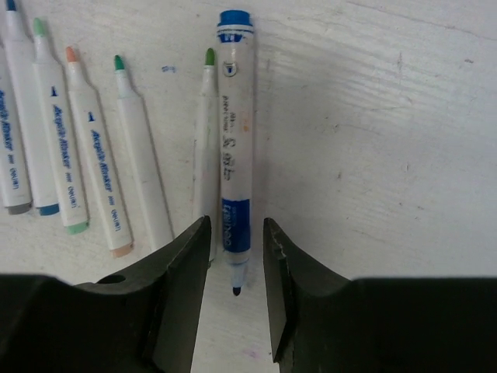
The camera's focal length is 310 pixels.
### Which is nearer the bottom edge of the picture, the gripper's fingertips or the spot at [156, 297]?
The spot at [156, 297]

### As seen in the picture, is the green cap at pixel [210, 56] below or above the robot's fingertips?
Above

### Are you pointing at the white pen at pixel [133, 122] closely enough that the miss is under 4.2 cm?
No

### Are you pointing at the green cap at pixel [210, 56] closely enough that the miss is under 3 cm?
No

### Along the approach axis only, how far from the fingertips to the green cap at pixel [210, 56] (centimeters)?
Roughly 5.1 cm

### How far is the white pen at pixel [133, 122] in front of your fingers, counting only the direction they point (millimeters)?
Roughly 39 mm

